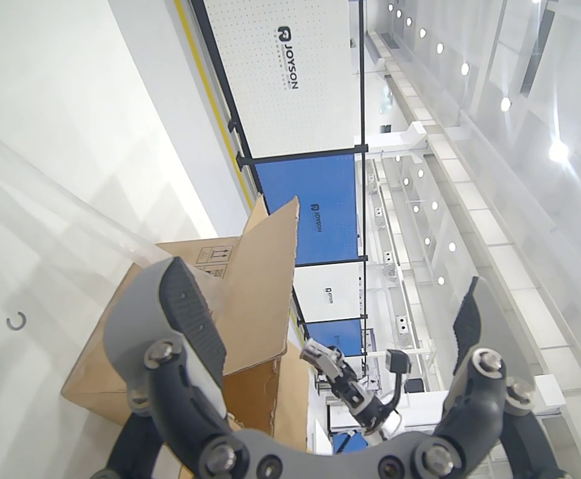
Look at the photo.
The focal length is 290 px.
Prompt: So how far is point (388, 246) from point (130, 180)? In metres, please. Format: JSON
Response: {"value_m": 6.82}

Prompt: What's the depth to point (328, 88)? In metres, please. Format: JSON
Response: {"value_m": 2.36}

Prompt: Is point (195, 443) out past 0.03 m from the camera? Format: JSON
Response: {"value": true}

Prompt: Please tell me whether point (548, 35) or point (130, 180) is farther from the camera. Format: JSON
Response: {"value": "point (548, 35)"}

